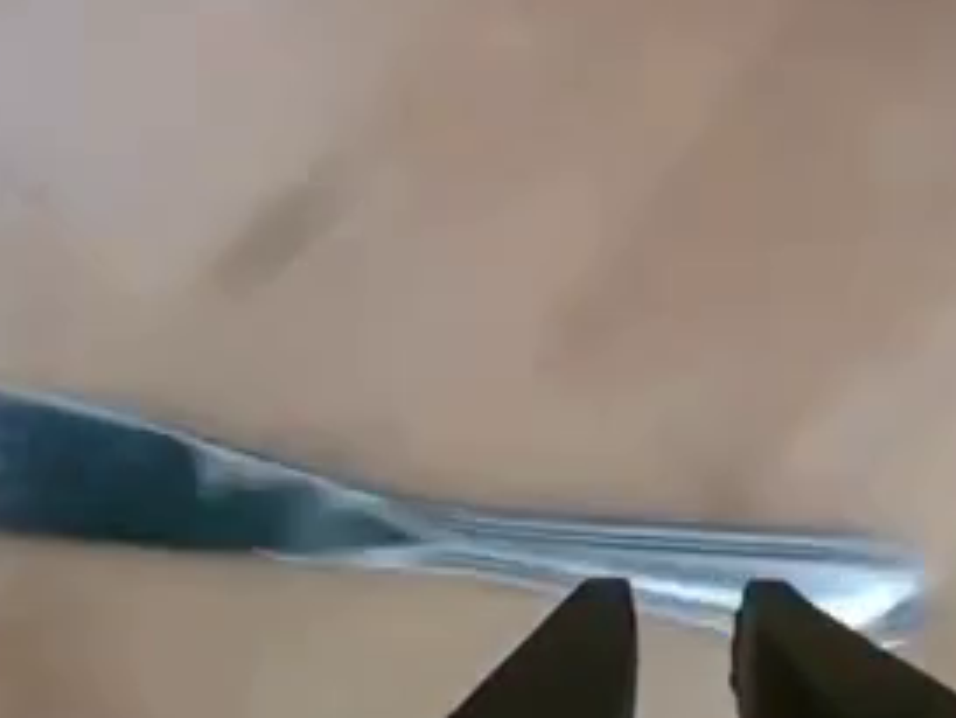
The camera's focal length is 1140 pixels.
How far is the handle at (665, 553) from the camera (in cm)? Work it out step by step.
Real size ~ 1.5 cm
Edge pixels: (660, 609), (668, 522)
Size in pixels = sqrt((668 - 660)**2 + (609 - 522)**2) = 87 px
Distance = focal length * real size / size in pixels = 1140 * 1.5 / 87 = 19.7 cm
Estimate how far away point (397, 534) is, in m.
0.174
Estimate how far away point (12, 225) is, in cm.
15.0
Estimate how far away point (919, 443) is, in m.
0.213
